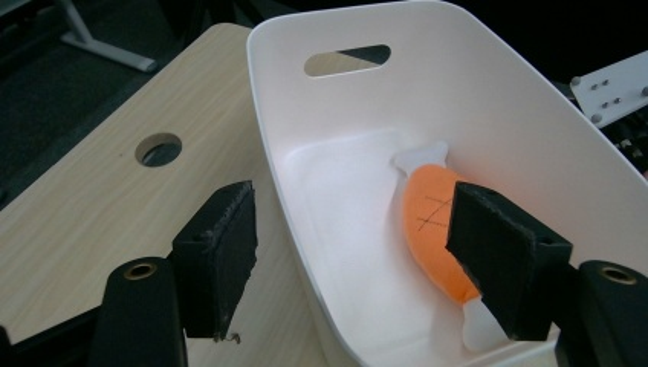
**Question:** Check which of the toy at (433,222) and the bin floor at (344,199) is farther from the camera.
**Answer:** the bin floor

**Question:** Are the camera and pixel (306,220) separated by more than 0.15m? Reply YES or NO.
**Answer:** YES

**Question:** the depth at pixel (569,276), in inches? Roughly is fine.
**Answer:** 3in

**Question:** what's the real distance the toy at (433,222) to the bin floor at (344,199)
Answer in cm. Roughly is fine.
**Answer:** 9cm

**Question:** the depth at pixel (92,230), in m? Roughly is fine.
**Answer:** 0.30m

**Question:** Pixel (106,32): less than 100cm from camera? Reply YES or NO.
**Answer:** NO

